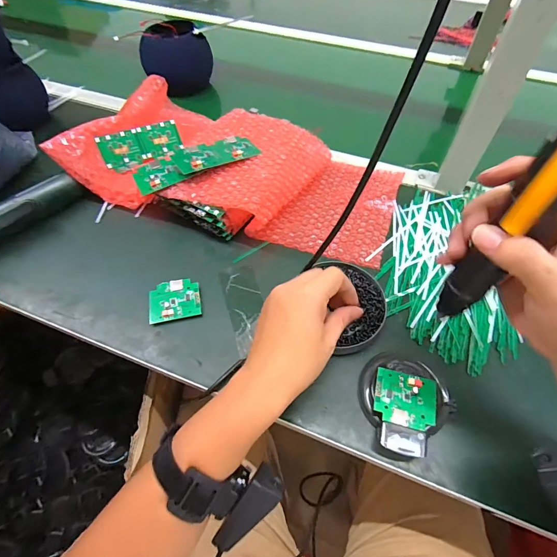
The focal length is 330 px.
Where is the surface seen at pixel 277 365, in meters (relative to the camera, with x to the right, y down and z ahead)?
(0.000, 0.072, 0.275)

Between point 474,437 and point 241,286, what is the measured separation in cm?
30.3

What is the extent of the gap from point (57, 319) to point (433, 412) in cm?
43.2

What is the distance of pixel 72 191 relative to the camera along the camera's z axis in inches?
19.48

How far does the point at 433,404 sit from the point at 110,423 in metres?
0.77

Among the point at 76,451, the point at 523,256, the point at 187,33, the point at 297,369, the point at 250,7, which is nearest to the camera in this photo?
the point at 523,256

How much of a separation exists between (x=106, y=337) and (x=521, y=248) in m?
0.40

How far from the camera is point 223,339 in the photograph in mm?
387

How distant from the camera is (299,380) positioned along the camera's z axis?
0.902 ft

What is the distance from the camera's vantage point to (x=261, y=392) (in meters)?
0.27

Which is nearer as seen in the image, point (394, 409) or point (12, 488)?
point (394, 409)

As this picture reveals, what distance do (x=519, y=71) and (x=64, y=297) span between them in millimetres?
599

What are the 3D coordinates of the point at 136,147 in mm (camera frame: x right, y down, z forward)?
(-217, -200, 524)

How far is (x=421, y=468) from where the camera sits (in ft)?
1.00

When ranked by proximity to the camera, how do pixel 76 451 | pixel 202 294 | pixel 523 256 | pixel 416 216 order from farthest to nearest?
pixel 76 451 > pixel 416 216 > pixel 202 294 > pixel 523 256

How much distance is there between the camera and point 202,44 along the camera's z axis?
2.215 ft

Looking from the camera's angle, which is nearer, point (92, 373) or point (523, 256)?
point (523, 256)

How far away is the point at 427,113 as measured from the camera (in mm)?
874

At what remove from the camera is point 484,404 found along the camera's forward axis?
340 millimetres

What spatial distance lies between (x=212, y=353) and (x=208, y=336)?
0.88 inches

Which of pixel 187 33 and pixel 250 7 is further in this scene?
pixel 250 7

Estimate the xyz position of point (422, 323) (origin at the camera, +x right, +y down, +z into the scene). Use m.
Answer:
(0.170, 0.054, 0.384)

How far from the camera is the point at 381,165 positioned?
552 millimetres
